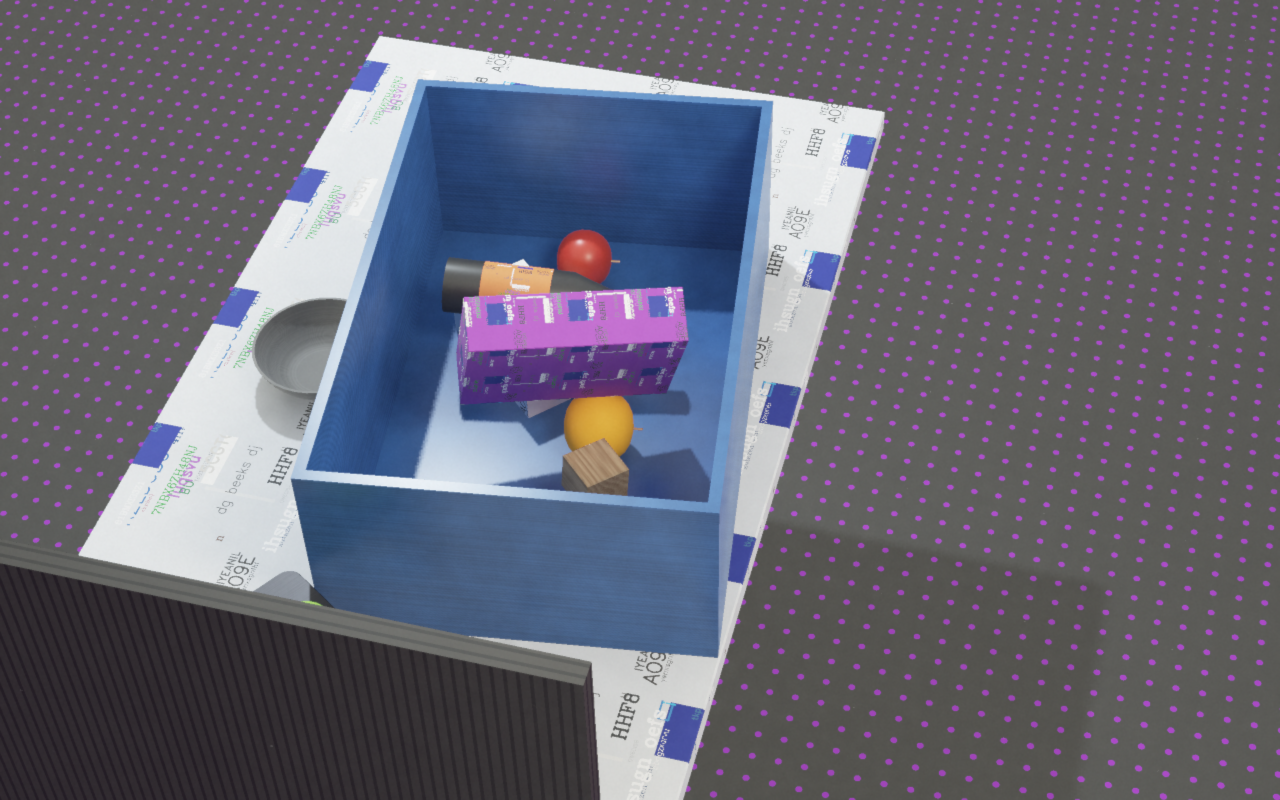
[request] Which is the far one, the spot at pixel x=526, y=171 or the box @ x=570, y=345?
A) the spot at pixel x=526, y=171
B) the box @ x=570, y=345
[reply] A
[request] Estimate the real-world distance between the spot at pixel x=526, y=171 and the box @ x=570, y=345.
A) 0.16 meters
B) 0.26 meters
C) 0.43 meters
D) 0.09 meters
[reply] C
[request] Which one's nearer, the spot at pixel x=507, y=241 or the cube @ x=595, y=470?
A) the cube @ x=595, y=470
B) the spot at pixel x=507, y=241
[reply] A
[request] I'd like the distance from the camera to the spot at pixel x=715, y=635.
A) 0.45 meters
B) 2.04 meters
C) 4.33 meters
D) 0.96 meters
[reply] B
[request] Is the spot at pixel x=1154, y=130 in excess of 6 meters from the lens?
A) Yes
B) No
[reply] B
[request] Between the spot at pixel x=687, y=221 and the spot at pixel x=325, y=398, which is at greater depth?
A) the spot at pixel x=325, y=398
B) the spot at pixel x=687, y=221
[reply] B
